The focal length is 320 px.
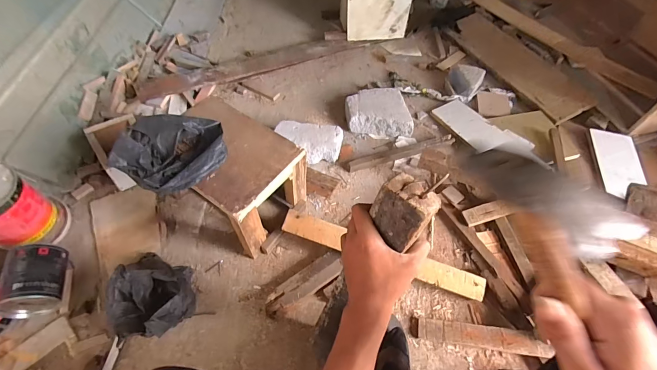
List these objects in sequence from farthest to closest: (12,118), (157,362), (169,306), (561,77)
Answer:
(561,77)
(12,118)
(157,362)
(169,306)

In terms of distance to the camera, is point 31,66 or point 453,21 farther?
point 453,21

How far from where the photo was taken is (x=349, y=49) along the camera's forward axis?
135.1 cm

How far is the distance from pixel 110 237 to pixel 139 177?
301mm

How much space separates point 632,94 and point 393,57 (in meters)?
0.854

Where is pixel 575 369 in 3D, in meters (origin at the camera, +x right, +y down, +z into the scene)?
(0.171, 0.128, 0.220)

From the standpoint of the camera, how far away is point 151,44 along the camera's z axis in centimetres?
131.0

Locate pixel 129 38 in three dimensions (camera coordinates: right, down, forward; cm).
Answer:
(-79.2, -58.4, 126.0)

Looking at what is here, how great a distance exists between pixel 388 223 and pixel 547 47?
135.7 cm

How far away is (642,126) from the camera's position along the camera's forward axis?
1045 millimetres

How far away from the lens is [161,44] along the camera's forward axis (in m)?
1.307

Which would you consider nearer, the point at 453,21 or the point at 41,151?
the point at 41,151

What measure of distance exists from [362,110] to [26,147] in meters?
0.961

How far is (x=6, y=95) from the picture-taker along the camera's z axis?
87.0 cm

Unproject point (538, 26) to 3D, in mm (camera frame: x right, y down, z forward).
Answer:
(875, -659, 1319)

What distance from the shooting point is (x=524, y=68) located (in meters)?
1.253

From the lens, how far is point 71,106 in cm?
98.2

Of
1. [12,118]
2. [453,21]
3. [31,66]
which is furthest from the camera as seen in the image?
[453,21]

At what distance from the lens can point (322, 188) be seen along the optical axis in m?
0.890

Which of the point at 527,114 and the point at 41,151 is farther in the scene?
the point at 527,114

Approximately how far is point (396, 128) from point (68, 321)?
99.6 centimetres

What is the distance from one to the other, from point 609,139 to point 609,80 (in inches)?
12.08

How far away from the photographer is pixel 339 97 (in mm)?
1172
